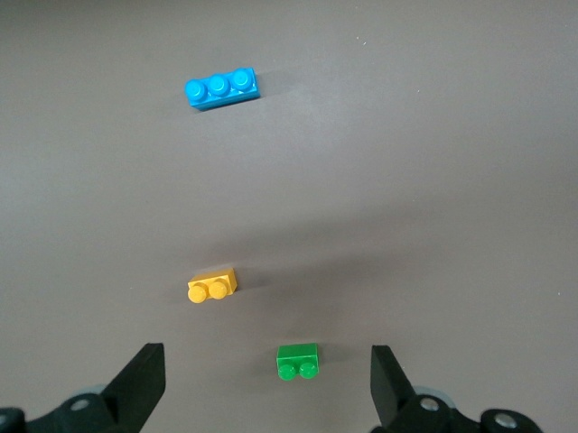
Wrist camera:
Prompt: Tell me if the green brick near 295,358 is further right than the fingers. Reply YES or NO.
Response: YES

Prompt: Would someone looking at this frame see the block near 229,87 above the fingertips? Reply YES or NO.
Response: YES

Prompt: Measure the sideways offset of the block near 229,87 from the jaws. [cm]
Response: left: 7.3cm

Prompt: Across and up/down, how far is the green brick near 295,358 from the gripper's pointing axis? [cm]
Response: right: 1.6cm, then down: 18.2cm

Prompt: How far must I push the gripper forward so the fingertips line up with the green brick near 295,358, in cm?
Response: 35.6cm

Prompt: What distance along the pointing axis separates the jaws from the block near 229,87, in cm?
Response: 32.0cm

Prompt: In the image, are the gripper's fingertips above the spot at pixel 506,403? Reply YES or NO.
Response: YES

